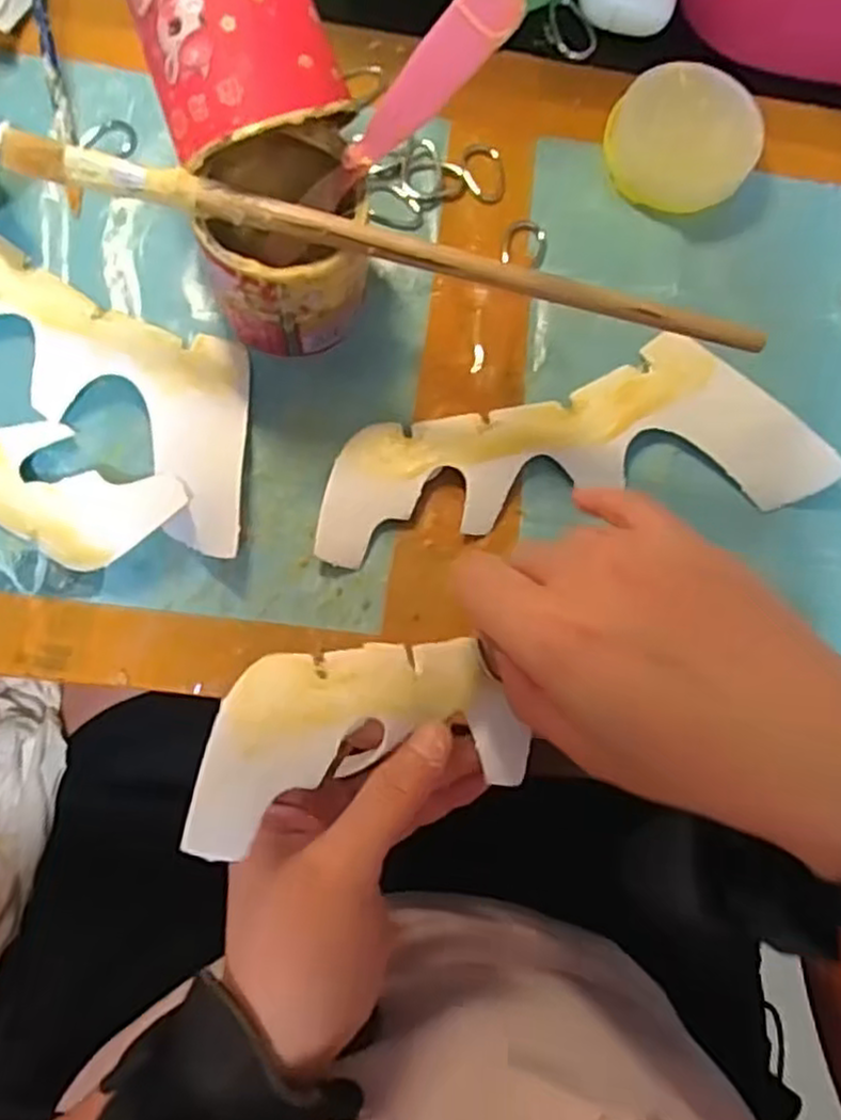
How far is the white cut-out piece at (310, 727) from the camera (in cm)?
25.8
